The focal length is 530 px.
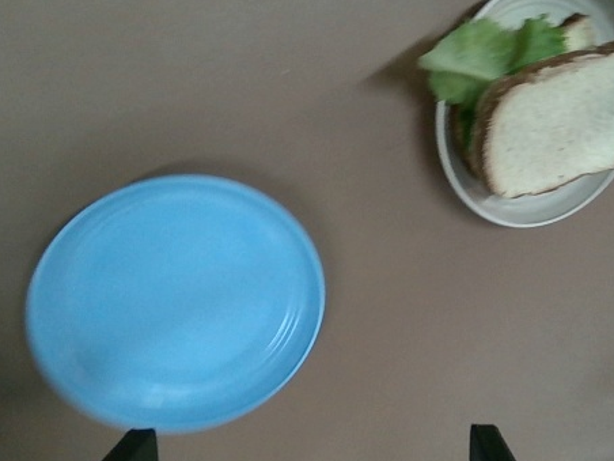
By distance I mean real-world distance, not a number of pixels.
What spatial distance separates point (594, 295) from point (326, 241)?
30.3 cm

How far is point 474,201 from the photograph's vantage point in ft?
1.399

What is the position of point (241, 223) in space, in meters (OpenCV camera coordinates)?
(-0.047, -0.005, 0.385)

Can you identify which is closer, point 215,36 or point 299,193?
point 215,36

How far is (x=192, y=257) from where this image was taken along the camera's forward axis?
38.6 centimetres

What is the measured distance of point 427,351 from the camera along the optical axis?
0.483 m

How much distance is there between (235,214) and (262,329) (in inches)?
3.90

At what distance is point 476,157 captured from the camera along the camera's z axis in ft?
1.253

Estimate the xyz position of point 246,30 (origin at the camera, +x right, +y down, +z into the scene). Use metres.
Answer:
(-0.040, -0.132, 0.354)

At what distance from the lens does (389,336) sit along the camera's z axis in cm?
46.6

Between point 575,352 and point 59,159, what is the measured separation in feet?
1.682

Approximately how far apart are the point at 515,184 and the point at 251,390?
0.873 ft

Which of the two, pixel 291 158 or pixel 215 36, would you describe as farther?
pixel 291 158

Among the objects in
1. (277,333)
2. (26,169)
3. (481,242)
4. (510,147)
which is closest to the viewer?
(26,169)

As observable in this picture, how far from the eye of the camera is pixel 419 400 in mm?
500

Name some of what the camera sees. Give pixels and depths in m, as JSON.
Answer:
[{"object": "sandwich", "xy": [564, 116], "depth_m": 0.374}, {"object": "beige plate", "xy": [510, 211], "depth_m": 0.441}]

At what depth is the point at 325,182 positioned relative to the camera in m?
0.403

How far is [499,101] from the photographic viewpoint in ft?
1.148
